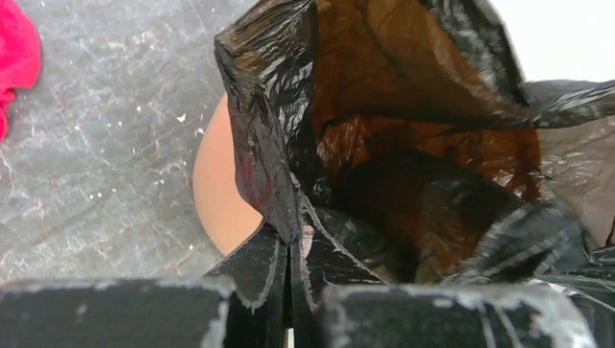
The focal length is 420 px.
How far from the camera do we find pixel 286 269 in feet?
0.288

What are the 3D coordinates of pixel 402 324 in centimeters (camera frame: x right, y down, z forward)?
(0.7, 1.1, 3.2)

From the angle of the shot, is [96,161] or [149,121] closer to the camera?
[96,161]

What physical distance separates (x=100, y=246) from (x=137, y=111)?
0.470ft

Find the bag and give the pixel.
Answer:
(420,104)

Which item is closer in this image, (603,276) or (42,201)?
(603,276)

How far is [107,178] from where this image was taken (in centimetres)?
40.5

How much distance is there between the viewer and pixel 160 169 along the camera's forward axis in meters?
0.430

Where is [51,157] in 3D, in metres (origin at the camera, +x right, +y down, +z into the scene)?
(-0.246, -0.016, 0.387)

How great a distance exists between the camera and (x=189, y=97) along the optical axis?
0.463 m

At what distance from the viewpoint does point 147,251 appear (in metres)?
0.405

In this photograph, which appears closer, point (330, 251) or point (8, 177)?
point (330, 251)

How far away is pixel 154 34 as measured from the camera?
1.520 feet

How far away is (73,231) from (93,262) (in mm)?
34

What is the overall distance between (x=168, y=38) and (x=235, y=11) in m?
0.100

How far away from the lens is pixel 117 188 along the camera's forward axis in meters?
0.407

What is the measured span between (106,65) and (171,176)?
0.456 ft

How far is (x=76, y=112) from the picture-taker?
0.406m
